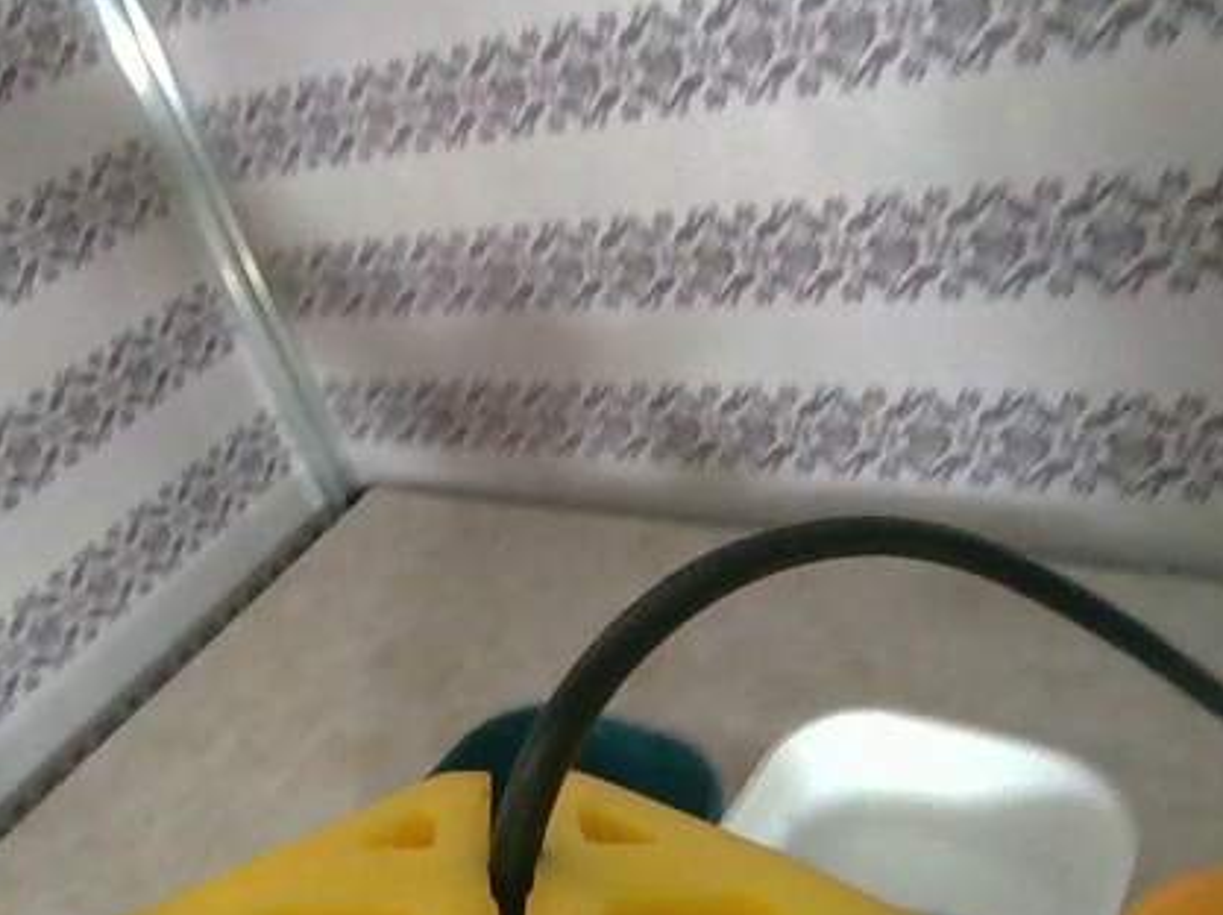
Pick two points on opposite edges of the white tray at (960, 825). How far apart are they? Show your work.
True size ≈ 16.1 cm
Edge pixels: (761, 768), (1130, 873)
Apparent size = √((1130 − 761)² + (873 − 768)²) = 384 px
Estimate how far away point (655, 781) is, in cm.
60.5
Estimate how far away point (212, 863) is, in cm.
71.9
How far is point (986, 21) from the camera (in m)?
0.58
